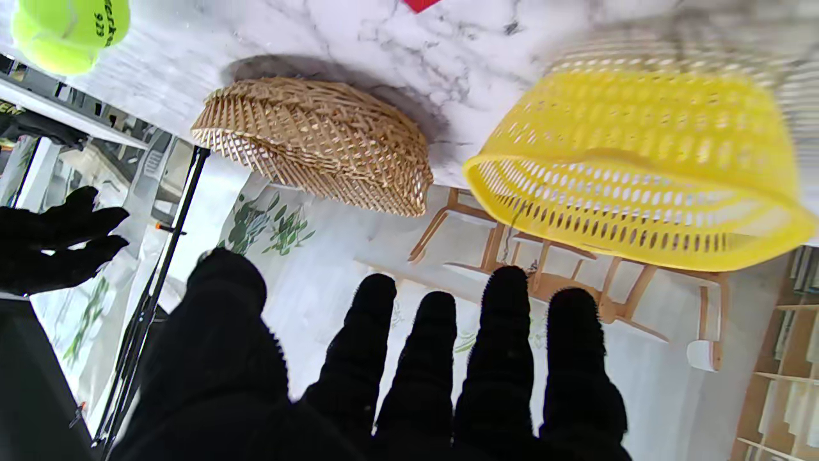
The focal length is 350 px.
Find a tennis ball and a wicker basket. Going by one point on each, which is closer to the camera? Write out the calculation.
Tennis ball: at (70, 32), depth ≈ 24.1 cm
Wicker basket: at (321, 144), depth ≈ 28.5 cm
Compare the depths: 24.1 < 28.5
Answer: tennis ball
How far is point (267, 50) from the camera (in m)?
0.30
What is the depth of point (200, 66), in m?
0.38
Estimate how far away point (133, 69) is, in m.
0.47
